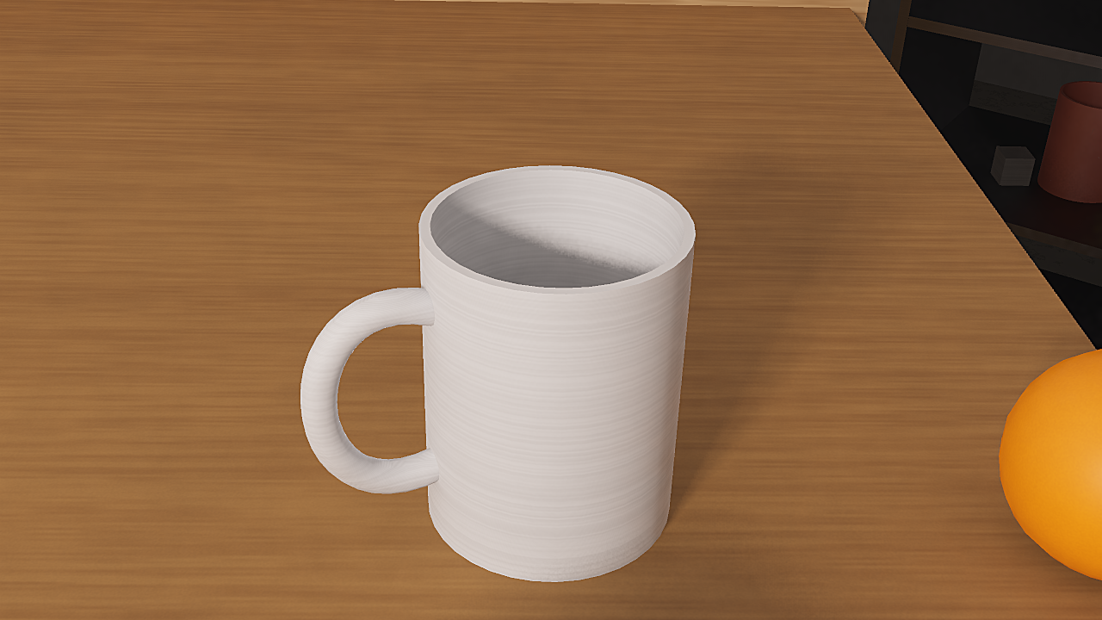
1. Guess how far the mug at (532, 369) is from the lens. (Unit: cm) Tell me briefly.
Along the camera's viewing axis, the mug at (532, 369) is 32.3 cm out.
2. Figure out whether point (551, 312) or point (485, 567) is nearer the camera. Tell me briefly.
Of point (485, 567) and point (551, 312), nearest the camera position is point (551, 312).
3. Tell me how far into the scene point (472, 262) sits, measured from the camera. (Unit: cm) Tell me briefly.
Point (472, 262) is at a depth of 37.6 cm.
